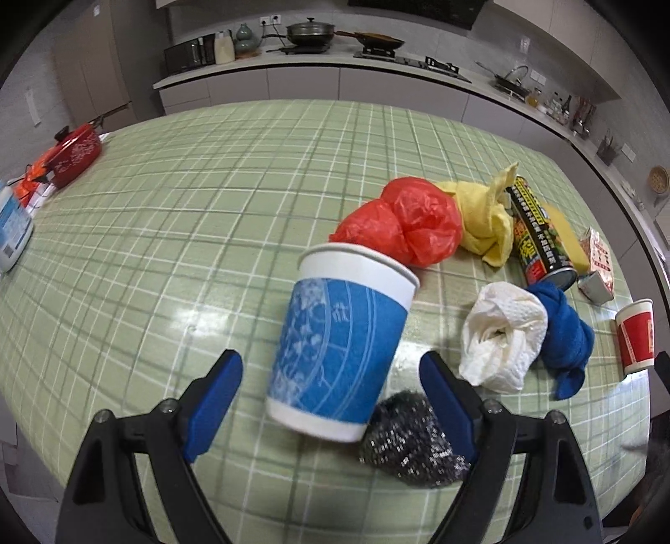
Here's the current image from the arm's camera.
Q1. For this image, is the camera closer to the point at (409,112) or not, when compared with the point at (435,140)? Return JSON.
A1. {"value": false}

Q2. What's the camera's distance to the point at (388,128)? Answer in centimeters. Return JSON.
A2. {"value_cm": 32.9}

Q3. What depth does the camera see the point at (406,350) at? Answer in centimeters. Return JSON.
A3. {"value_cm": 15.9}

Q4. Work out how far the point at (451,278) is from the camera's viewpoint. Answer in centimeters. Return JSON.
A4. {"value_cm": 19.0}

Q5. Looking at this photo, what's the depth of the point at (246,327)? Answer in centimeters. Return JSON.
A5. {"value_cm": 16.6}

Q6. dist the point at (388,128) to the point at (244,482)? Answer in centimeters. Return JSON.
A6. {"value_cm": 44.1}

